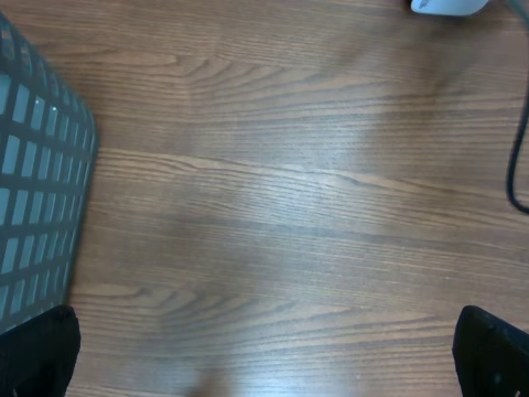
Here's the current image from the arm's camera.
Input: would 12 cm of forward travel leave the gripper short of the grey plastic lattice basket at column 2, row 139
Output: yes
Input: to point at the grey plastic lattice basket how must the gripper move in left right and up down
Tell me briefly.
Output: Just 16.7 cm to the left and 0.6 cm up.
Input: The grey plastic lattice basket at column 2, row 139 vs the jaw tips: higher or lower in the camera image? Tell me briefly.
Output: In the camera image, the grey plastic lattice basket at column 2, row 139 appears higher than the jaw tips.
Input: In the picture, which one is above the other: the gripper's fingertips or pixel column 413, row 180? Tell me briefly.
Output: In the picture, pixel column 413, row 180 is above the gripper's fingertips.
